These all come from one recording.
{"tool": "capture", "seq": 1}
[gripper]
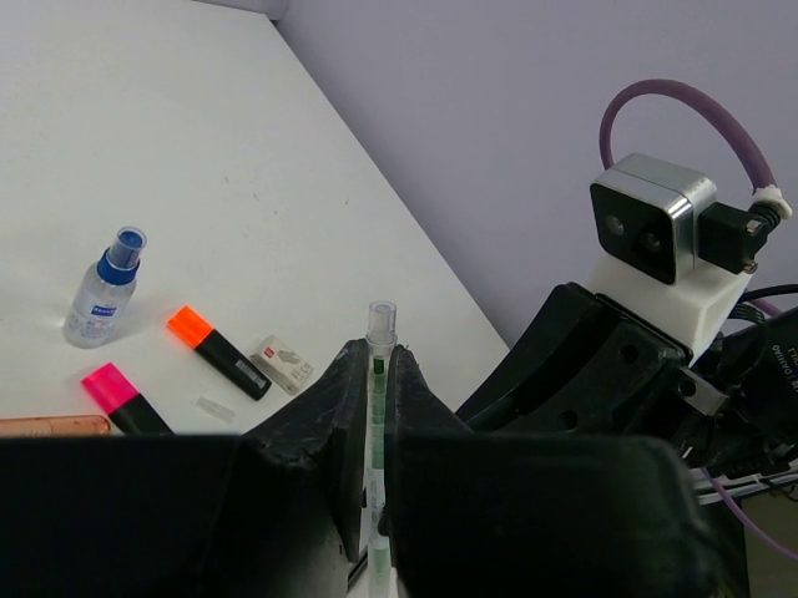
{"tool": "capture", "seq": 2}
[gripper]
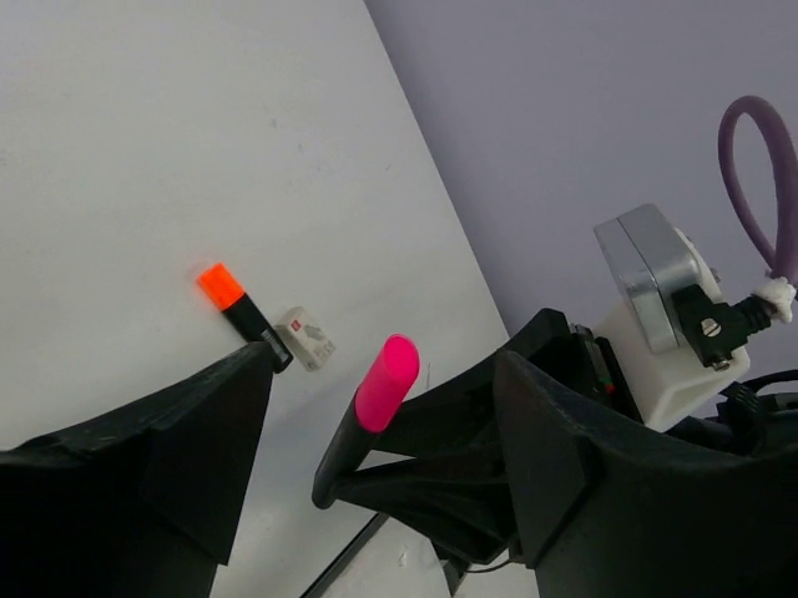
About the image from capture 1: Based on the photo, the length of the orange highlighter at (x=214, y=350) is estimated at ten centimetres.
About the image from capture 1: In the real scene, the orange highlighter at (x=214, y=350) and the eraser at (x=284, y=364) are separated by seven centimetres, point to point.
